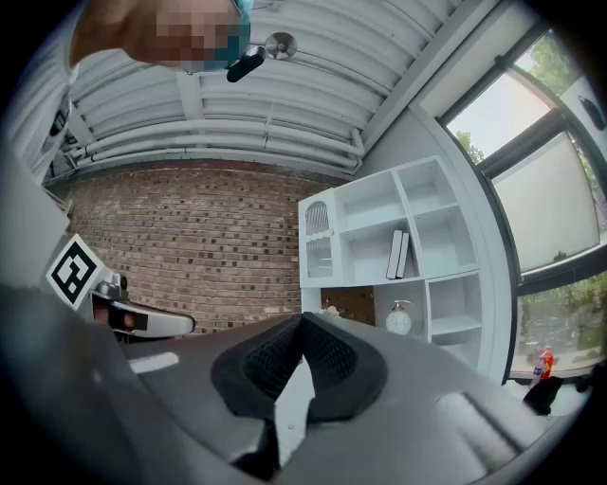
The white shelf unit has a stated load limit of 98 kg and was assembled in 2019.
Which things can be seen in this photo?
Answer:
A black gripper, a white shelf unit, a brick wall, large windows, a black-and-white square marker and a white ceiling with pipes are in view.
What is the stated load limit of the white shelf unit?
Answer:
98 kg
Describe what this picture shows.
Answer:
A wide fisheye view from a gripper shows a room with a brick wall, a white shelf unit, large windows and a white ceiling with beams and pipes.
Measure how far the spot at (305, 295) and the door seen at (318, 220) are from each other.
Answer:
Close to 51.1 centimeters.
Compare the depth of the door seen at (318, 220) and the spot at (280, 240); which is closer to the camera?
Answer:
The nearer one is the door seen at (318, 220).
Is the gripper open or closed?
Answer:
Closed or nearly closed
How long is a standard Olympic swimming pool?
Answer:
50 metres
